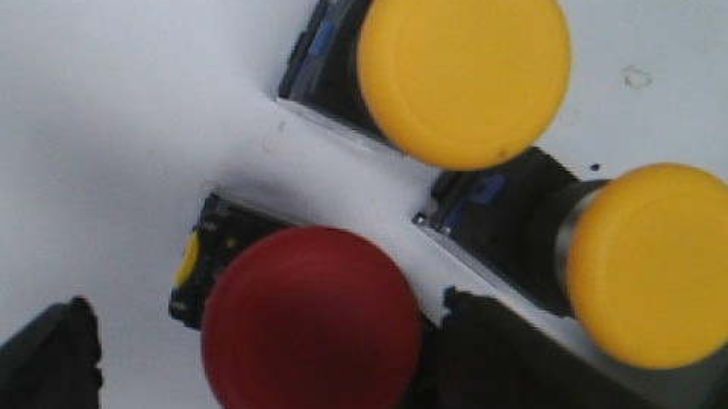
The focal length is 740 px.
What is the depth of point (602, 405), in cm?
8.3
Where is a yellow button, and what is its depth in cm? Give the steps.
Location: (464, 44)
Endpoints: (358, 58), (569, 58)
Apparent size = 569 − 358 = 211 px
Actual size ≈ 3.8 cm
Distance from the camera = focal length × actual size / apparent size = 740 × 3.8 / 211 = 13.3 cm
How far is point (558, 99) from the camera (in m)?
0.133
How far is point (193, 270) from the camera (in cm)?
16.0
